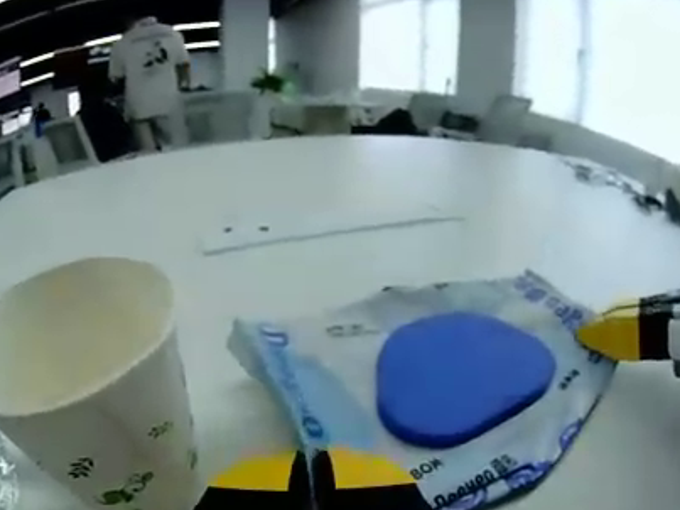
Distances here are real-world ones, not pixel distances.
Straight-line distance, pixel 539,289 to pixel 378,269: 4.7 inches.
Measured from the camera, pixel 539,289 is 8.8 inches away.
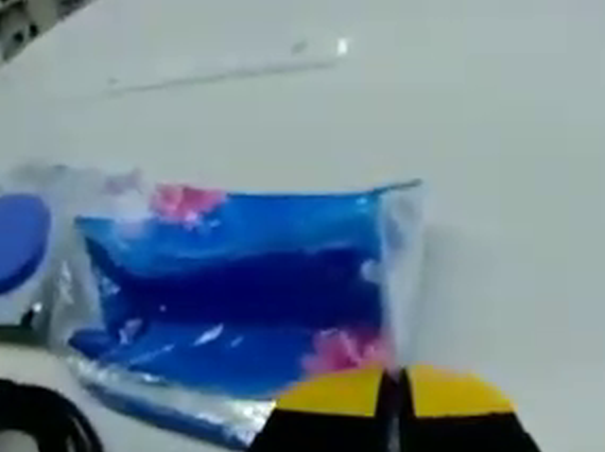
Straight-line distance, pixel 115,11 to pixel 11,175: 21.8 inches.
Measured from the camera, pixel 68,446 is 5.3 inches away.
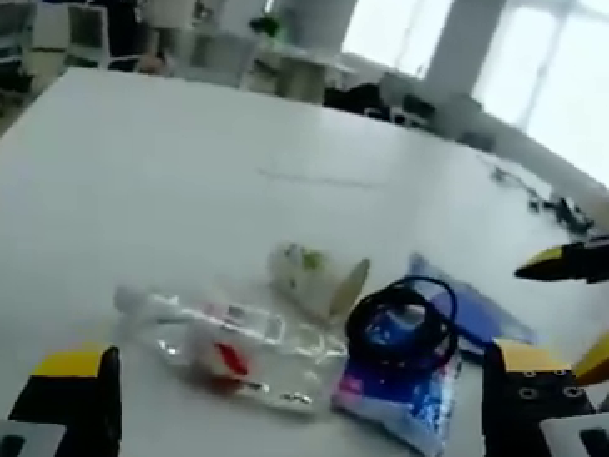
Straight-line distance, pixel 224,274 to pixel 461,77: 125.6 inches.
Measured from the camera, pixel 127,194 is 15.8 inches away.
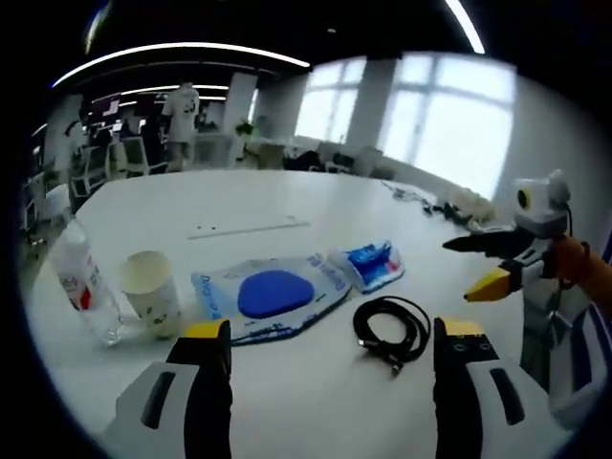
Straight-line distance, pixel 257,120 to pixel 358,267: 241.9 inches.
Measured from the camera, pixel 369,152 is 81.2 inches away.
